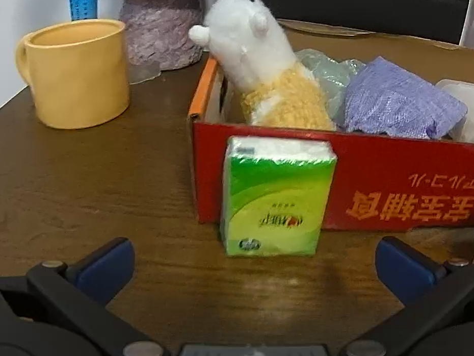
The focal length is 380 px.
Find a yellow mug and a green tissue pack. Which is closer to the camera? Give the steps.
Yellow mug: pixel (76, 72), depth ≈ 28.4 cm
Green tissue pack: pixel (275, 198), depth ≈ 17.9 cm
Depths: 17.9 < 28.4
Closer: green tissue pack
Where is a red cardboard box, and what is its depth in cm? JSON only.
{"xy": [403, 193], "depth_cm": 20.6}
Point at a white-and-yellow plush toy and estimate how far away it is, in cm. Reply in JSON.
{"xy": [260, 68], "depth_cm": 24.9}
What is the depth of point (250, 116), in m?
0.244
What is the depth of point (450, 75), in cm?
40.0
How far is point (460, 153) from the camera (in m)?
0.188
